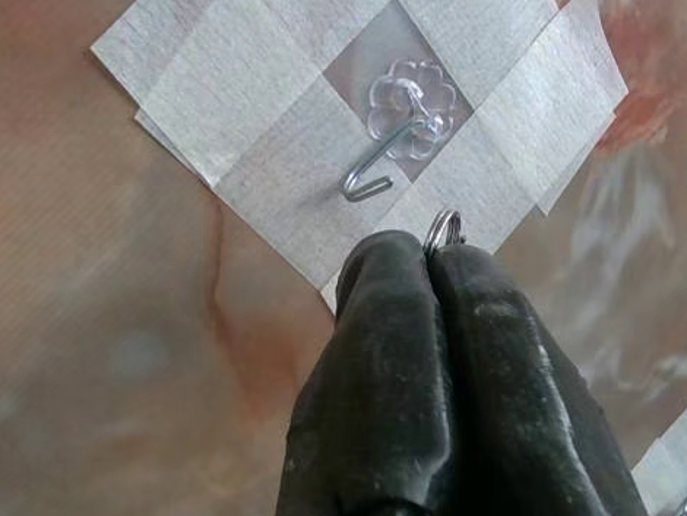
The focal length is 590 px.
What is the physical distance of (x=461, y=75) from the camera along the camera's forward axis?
0.14 meters

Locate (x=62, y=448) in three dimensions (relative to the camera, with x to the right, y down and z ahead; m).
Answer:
(-0.061, 0.041, 0.129)

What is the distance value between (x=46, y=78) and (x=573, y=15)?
0.13 metres

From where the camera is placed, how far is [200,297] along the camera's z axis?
0.13 meters

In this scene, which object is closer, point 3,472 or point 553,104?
point 3,472

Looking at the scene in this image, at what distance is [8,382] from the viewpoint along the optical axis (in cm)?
12.0

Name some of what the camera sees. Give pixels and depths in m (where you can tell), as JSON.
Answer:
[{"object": "taped hook", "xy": [376, 171], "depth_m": 0.140}, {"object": "key ring", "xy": [445, 224]}]

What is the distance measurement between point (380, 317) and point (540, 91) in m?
0.11

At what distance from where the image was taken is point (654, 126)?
0.576 feet

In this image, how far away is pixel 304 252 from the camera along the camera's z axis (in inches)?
5.46

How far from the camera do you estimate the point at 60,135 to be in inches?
4.38

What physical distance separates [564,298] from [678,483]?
0.396 feet

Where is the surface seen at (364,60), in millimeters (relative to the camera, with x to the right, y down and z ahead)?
(5, -44, 131)

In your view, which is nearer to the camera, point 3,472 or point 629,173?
point 3,472

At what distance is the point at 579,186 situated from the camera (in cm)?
16.9

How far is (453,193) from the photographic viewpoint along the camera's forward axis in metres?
0.15

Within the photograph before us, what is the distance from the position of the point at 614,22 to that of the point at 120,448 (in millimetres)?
166

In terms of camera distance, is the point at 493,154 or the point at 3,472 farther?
the point at 493,154
